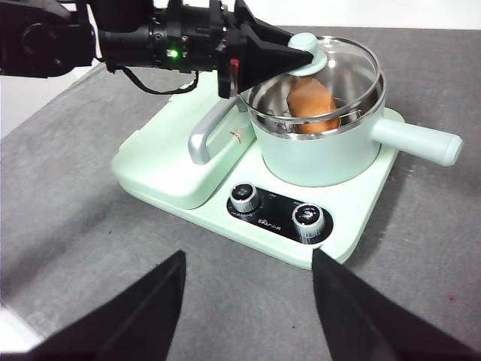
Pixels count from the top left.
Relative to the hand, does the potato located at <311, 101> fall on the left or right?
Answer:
right
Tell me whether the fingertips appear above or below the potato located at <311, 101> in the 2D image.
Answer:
below
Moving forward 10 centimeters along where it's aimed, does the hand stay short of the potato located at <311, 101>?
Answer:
yes
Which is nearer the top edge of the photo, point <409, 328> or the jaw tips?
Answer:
the jaw tips
